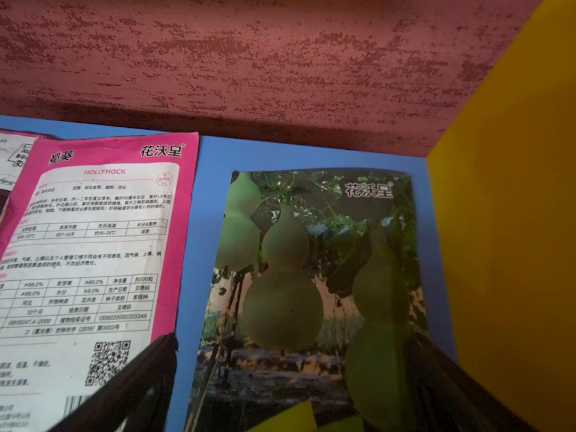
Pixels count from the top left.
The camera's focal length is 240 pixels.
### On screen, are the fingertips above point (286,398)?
yes

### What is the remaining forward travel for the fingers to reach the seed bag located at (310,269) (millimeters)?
39

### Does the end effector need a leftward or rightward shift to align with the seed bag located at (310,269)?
right

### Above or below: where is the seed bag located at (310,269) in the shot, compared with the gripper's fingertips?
above

